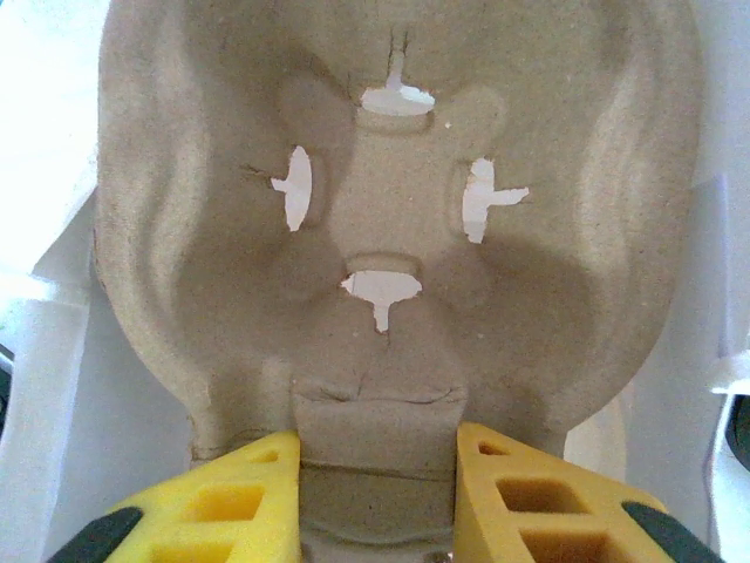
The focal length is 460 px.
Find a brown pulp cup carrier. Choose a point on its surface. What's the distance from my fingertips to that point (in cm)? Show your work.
Where the fingertips would meet: at (376, 456), depth ≈ 9.3 cm
Brown pulp cup carrier: at (387, 176), depth ≈ 12.0 cm
Ahead = object depth − fingertip depth = 12.0 − 9.3 = 2.7 cm
Right of the fingertips ≈ 0.3 cm
Down from the fingertips ≈ -6.3 cm
Distance = √(ahead² + right² + down²) = √(2.7² + 0.3² + (-6.3)²) = 6.9 cm
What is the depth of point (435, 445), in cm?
8.6
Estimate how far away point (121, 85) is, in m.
0.079
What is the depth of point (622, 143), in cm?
8.1
